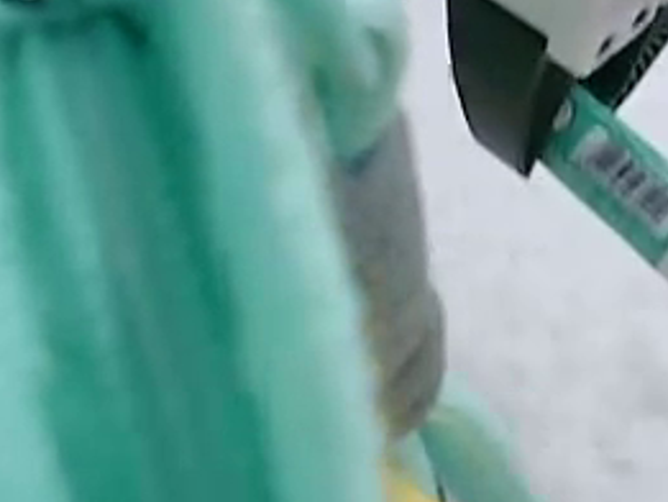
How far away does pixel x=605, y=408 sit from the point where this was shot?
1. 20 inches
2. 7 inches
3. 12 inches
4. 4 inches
3.
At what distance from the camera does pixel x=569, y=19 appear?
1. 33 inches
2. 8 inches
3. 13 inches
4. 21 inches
2.
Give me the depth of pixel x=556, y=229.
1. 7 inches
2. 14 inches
2.
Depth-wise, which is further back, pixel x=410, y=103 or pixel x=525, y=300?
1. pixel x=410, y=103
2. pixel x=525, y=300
1.
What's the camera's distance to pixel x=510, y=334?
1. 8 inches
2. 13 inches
2.
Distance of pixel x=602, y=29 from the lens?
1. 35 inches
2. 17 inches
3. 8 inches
3.
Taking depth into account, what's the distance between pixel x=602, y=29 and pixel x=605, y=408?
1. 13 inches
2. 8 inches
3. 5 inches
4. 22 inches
3.
